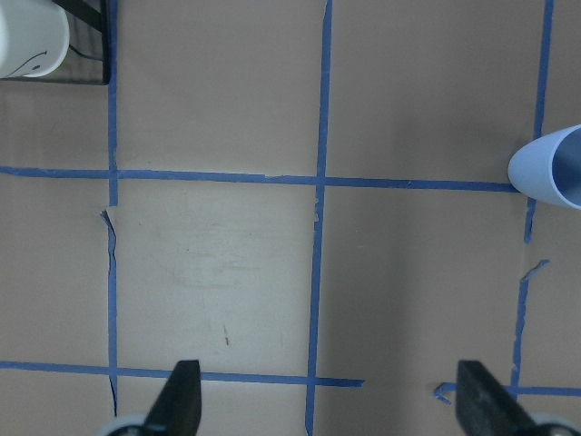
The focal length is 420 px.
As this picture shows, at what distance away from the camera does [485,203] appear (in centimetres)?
48.2

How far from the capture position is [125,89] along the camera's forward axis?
0.48 m

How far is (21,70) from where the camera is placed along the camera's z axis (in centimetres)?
37.5

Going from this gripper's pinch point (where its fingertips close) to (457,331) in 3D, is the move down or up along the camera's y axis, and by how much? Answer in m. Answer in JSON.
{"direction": "down", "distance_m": 0.075}

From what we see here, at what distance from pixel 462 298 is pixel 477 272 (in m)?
0.03

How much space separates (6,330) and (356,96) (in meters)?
0.50

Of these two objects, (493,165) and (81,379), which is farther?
(81,379)

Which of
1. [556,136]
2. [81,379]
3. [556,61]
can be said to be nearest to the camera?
[556,136]

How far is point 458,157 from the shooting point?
0.48 meters

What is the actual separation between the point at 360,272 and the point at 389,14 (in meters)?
0.29

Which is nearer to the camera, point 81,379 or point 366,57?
point 366,57

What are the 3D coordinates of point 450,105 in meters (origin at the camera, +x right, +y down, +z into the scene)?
(0.177, -0.128, 0.473)

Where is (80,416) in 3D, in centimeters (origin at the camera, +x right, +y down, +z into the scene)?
(-26.3, 24.3, 51.8)

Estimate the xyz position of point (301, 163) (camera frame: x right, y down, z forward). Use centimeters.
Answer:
(1.0, -6.5, 48.4)

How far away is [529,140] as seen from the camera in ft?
1.56

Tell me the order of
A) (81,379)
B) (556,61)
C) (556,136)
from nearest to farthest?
(556,136)
(556,61)
(81,379)

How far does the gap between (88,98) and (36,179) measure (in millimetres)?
113

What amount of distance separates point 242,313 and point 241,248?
7.9 centimetres

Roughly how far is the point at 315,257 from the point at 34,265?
1.100ft

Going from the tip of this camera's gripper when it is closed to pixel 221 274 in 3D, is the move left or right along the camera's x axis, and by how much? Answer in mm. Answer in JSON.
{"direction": "left", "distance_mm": 97}

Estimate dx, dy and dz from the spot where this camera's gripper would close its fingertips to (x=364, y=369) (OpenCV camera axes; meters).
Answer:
(0.073, 0.121, 0.343)

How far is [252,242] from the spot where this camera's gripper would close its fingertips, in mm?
340

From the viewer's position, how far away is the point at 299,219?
0.49 m

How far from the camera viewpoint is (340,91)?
475 mm

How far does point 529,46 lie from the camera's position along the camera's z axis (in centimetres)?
46.5

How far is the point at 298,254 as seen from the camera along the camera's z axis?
0.49 metres
